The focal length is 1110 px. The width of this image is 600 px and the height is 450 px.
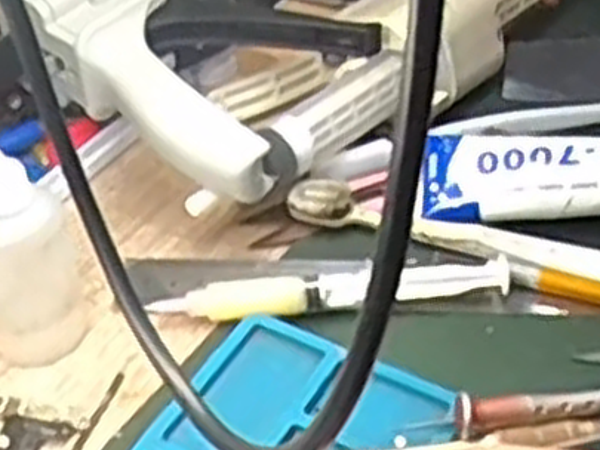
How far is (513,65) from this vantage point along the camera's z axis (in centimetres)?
52.8

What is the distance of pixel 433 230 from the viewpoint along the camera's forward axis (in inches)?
17.17

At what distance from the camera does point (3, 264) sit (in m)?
0.379

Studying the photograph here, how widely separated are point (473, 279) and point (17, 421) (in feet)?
0.555

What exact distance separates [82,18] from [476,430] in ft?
0.755

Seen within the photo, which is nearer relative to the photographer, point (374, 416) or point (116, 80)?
point (374, 416)

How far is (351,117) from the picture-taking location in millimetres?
462

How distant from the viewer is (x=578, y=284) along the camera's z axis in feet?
1.367

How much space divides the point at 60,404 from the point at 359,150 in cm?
16.5

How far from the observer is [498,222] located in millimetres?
435

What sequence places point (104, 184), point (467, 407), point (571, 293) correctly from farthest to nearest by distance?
point (104, 184) > point (571, 293) > point (467, 407)

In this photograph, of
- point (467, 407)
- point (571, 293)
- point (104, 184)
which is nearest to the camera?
point (467, 407)

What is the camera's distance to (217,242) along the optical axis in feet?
1.474

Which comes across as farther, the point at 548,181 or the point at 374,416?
the point at 548,181

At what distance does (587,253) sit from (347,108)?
0.114 metres

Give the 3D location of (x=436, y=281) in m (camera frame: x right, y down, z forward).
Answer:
(0.051, 0.021, 0.417)

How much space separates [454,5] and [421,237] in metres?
0.121

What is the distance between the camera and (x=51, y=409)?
0.384 meters

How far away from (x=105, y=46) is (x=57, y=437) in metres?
0.157

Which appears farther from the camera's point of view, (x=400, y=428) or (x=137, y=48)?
(x=137, y=48)

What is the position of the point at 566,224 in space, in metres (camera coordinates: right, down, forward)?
(0.104, 0.000, 0.434)

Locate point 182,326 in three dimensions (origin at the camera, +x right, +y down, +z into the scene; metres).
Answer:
(-0.043, 0.037, 0.412)

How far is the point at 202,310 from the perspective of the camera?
0.411 metres
